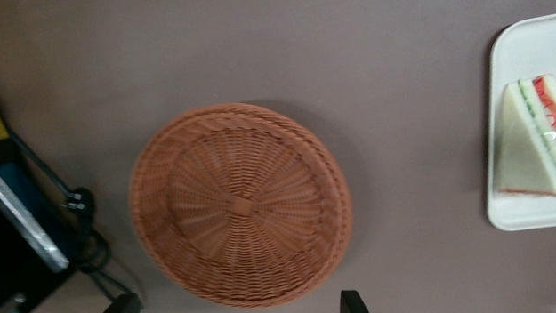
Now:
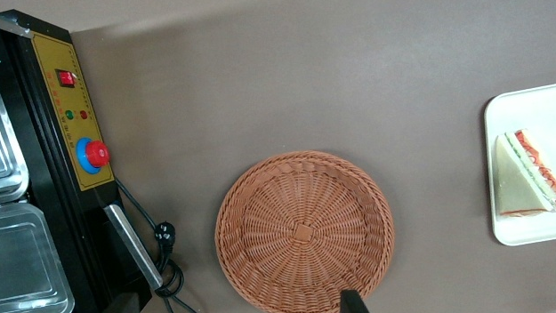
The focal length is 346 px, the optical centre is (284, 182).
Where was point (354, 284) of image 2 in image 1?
[305, 268]
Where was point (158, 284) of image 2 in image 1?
[61, 264]
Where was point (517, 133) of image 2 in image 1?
[535, 81]
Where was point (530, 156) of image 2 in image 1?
[549, 115]
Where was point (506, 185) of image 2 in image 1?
[510, 155]
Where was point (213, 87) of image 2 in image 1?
[116, 13]
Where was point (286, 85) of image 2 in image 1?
[212, 9]
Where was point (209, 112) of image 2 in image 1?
[115, 48]
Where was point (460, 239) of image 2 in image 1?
[443, 219]
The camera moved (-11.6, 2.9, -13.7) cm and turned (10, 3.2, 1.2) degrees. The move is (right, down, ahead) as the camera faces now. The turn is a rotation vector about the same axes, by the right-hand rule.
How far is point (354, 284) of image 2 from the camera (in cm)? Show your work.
Same point in image 1: (305, 268)
Lens distortion: small
Without the rotation = (305, 268) rotated by (-10, -3.2, -1.2) degrees = (289, 335)
Disparity in x = 289 - 354 = -65 px
Pixels from centre = 289 - 284 = 5 px
Depth = (focal length × move right - pixels from centre × move ahead) / disparity = (346 × (-11.6) - 5 × (-13.7)) / (-65) = (-4013.6 - (-68.5)) / (-65) = -3945.1 / (-65) = 60.7 cm
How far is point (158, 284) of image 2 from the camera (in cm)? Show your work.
Same point in image 1: (61, 264)
Lens distortion: small
Without the rotation = (61, 264) rotated by (-10, -3.2, -1.2) degrees = (20, 342)
Disparity in x = 20 - 158 = -138 px
Pixels from centre = 20 - 284 = -264 px
Depth = (focal length × move right - pixels from centre × move ahead) / disparity = (346 × (-11.6) - (-264) × (-13.7)) / (-138) = (-4013.6 - 3616.8) / (-138) = -7630.4 / (-138) = 55.3 cm
